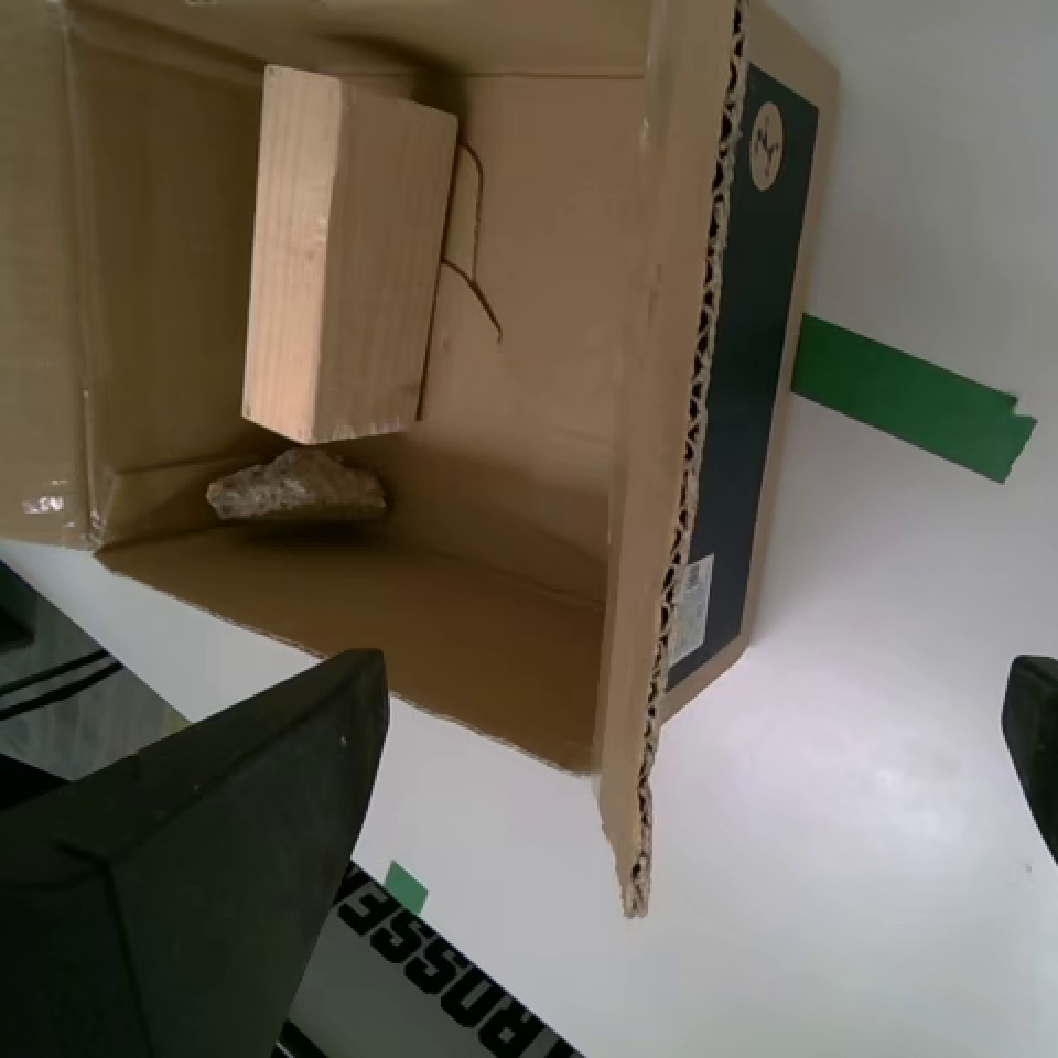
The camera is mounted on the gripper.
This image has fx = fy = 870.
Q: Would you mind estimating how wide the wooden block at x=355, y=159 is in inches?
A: Roughly 2.6 in.
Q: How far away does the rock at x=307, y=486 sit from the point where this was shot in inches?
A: Roughly 13.6 in.
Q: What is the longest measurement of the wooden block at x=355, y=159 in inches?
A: Roughly 4.7 in.
